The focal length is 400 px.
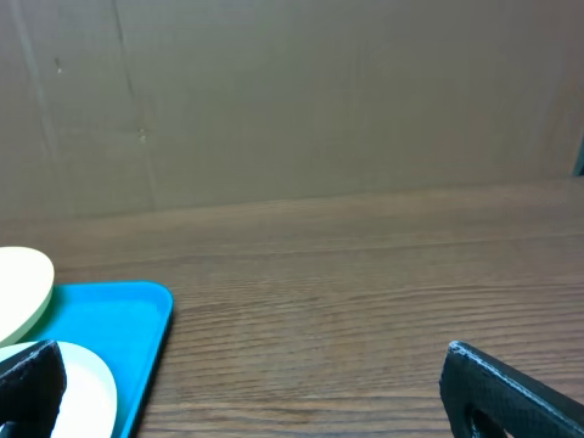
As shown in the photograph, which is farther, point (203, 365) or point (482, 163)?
point (482, 163)

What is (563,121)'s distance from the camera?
2.038ft

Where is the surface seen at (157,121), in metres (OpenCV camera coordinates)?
(-0.202, -0.147, 0.574)

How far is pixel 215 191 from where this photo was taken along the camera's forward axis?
2.059ft

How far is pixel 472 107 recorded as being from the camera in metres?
0.603

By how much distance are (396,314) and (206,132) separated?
37.8 cm

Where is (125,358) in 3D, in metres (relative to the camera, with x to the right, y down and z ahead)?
(-0.146, 0.122, 0.332)

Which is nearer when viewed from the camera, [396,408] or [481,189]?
[396,408]

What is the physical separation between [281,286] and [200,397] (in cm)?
15.4

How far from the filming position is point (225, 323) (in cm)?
37.5

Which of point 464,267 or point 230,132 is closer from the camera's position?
point 464,267

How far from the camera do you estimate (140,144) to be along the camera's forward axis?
587mm

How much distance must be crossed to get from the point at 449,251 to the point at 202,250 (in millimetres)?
297

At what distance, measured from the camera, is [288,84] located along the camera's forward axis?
0.568 meters

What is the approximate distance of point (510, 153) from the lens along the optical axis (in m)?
0.638

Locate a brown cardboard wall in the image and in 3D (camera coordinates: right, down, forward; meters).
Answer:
(254, 99), at (-0.055, -0.175, 0.573)

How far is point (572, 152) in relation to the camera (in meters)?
0.644
